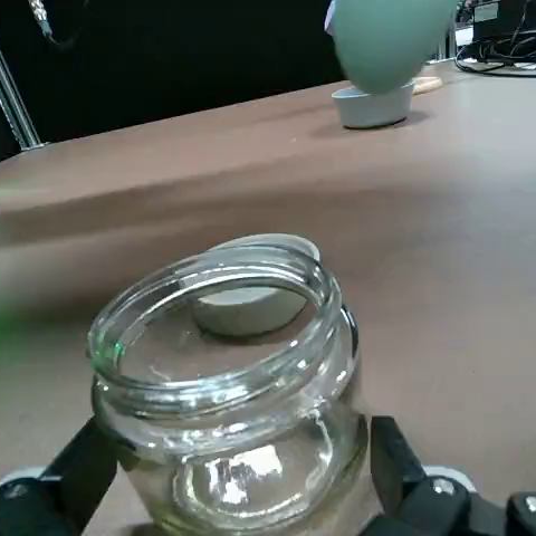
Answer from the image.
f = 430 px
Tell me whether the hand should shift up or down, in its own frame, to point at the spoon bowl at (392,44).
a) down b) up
b) up

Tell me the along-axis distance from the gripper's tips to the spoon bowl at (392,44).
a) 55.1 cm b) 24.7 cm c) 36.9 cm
b) 24.7 cm

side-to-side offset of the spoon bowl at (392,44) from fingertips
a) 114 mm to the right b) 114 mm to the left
a) 114 mm to the right

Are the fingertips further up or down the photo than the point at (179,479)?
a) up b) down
a) up

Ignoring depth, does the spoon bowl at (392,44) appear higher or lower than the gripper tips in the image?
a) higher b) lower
a) higher

